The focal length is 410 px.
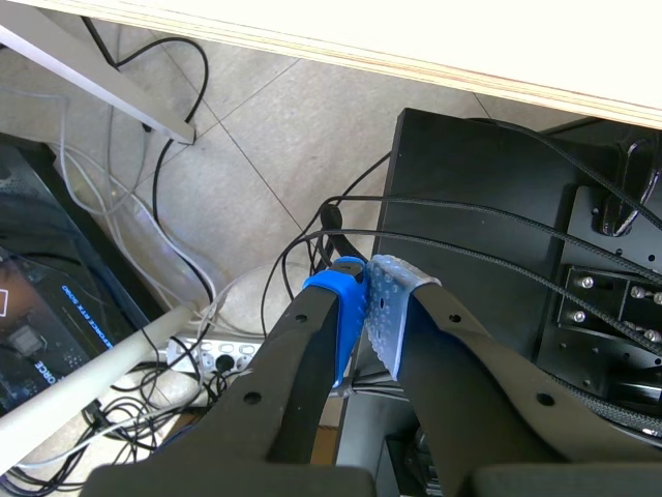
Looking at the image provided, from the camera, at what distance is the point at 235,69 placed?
32.21 inches

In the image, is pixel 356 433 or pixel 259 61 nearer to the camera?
pixel 356 433

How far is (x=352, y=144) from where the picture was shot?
2.757ft

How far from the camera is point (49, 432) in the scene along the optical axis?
383mm

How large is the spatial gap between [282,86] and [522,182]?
1.991ft

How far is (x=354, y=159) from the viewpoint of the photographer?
0.844 metres

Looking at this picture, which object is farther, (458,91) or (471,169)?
(458,91)

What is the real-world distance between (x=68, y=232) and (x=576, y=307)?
0.815 meters

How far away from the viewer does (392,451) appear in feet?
1.181

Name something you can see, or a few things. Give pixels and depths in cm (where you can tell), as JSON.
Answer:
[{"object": "tiled floor", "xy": [238, 155], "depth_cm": 83.8}, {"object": "power strip", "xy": [241, 358]}]

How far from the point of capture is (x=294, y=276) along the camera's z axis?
85.9 centimetres

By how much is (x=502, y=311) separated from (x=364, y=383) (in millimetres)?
142

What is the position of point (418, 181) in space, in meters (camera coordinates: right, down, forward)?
(0.074, -0.066, 0.358)

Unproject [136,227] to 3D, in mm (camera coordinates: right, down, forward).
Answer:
(-413, -61, 844)

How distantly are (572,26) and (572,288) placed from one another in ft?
0.949

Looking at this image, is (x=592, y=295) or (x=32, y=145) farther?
(x=32, y=145)

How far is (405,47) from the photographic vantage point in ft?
0.383

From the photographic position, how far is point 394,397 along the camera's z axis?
13.86 inches
